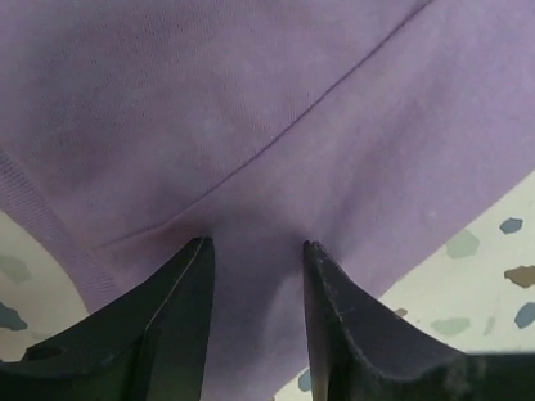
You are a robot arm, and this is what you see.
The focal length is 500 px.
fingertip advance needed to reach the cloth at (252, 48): 3 centimeters.
